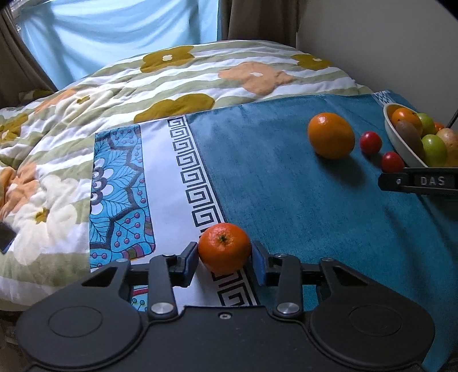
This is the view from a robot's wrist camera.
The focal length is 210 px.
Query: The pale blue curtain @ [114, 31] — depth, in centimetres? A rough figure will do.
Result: ~89 centimetres
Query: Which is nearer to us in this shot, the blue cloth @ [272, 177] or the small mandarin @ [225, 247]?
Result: the small mandarin
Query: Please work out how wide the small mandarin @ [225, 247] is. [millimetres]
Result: ~35 millimetres
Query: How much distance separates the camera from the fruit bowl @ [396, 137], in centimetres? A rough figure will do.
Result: ~22 centimetres
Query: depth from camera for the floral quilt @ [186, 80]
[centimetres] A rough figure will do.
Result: ~70 centimetres
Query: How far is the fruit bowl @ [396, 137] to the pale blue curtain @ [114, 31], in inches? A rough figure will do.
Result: ~59 inches
